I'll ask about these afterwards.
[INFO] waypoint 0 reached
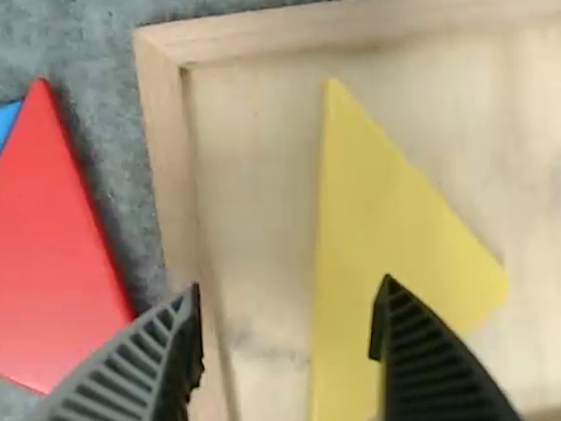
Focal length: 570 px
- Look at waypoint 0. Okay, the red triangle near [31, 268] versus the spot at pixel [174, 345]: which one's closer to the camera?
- the spot at pixel [174, 345]
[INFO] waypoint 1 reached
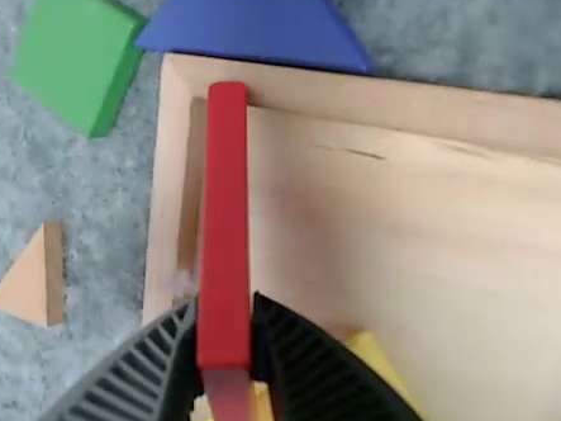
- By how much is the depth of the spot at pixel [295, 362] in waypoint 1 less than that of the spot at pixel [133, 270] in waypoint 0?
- 5.8cm
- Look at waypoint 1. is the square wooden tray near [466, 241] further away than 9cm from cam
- yep
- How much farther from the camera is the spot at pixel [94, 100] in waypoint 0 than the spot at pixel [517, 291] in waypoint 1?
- 2.2cm
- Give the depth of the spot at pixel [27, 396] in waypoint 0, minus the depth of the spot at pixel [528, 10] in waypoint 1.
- 3.1cm
